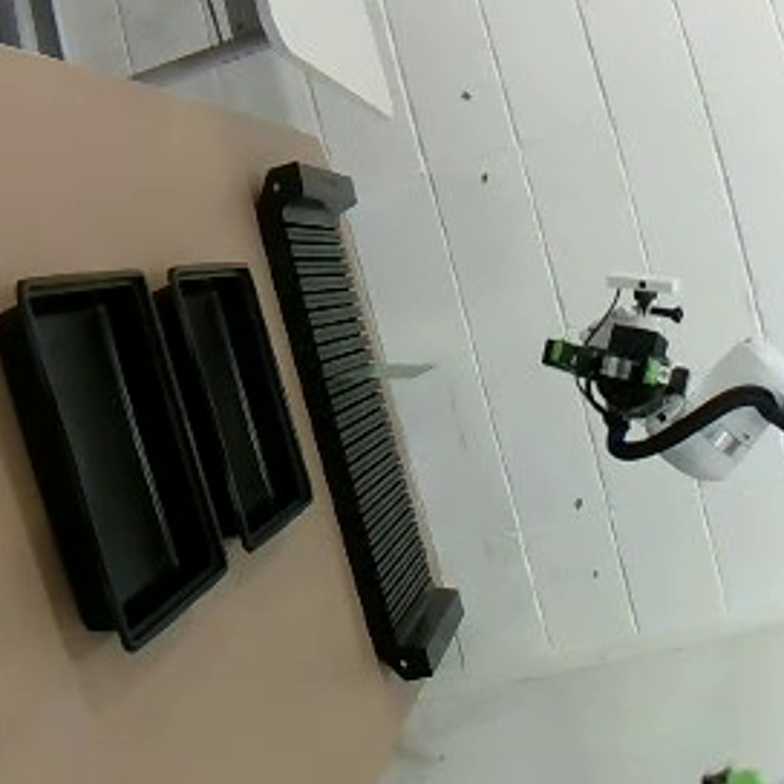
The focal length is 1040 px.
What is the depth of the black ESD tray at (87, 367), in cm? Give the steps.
Actual span ≈ 18.9 cm
Edges: (61, 279), (163, 627)
Span in pixels = √((163 - 61)² + (627 - 279)²) = 363 px
Depth = focal length × actual span / span in pixels = 1040 × 18.9 / 363 = 54.1 cm
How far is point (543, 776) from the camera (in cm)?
214.0
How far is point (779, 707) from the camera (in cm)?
202.9
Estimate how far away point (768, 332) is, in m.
2.007
